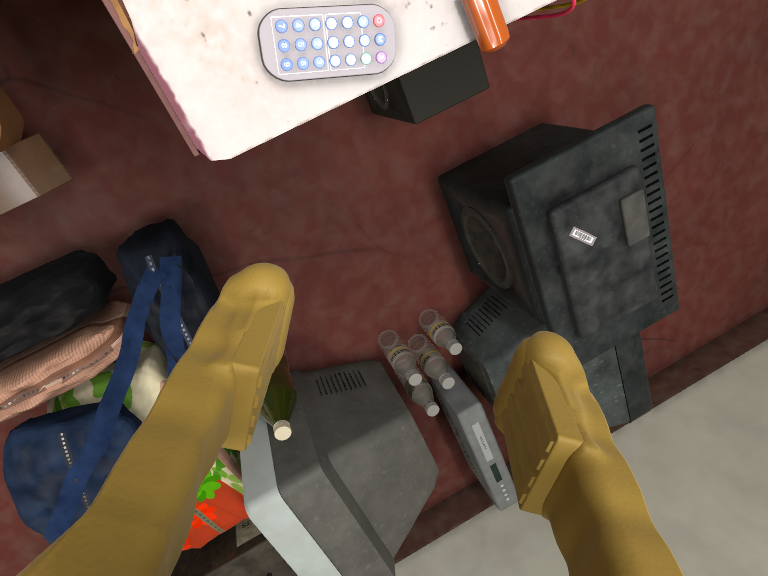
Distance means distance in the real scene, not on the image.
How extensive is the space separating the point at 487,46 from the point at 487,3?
0.084 ft

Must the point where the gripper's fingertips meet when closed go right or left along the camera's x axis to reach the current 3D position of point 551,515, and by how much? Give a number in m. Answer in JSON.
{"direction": "right", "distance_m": 0.030}

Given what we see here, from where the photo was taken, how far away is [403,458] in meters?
1.09

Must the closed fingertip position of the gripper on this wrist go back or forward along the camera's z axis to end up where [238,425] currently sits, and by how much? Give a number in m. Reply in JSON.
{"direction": "back", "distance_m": 0.034}

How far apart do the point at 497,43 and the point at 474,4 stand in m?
0.03

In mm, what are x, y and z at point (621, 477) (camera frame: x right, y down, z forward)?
(45, 36, 95)

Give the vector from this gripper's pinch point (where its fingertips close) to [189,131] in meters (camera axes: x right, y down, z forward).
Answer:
(-0.125, -0.114, 0.179)

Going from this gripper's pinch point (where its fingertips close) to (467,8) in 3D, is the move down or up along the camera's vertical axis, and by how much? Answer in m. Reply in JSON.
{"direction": "up", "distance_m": 0.199}

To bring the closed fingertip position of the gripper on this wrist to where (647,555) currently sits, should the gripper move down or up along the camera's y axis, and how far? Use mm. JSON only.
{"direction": "down", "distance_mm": 26}

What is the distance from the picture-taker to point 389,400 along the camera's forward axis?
1.14m

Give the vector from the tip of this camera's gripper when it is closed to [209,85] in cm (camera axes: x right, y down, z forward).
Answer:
(-11.1, -14.0, 17.3)

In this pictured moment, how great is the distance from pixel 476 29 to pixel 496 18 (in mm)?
14

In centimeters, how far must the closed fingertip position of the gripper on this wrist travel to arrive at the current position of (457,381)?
122.3

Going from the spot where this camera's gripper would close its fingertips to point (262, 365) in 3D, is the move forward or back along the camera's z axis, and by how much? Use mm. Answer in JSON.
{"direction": "back", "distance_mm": 36}

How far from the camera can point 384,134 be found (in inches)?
43.69

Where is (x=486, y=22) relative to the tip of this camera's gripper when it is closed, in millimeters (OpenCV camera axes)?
(63, -189, 193)

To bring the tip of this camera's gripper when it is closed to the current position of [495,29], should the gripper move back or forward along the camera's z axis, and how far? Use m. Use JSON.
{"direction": "forward", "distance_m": 0.194}

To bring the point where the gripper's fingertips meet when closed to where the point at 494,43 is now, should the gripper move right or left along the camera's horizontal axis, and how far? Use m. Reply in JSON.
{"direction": "right", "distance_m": 0.069}

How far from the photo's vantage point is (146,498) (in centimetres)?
6.7

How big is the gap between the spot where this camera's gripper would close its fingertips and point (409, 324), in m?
1.19
